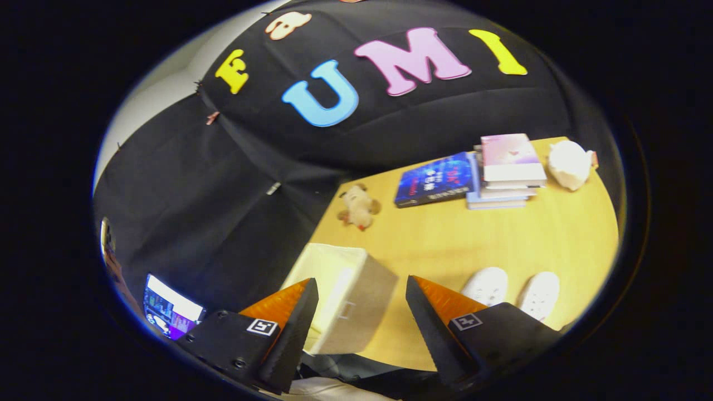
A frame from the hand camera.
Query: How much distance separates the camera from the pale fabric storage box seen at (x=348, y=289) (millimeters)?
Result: About 284 mm
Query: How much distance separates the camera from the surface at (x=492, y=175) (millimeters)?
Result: About 369 mm
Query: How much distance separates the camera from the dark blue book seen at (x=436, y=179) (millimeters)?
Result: About 542 mm
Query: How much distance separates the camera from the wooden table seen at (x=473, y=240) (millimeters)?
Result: About 384 mm
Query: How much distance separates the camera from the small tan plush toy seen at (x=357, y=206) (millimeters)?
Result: About 654 mm
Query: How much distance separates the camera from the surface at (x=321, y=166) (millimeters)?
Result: About 1004 mm
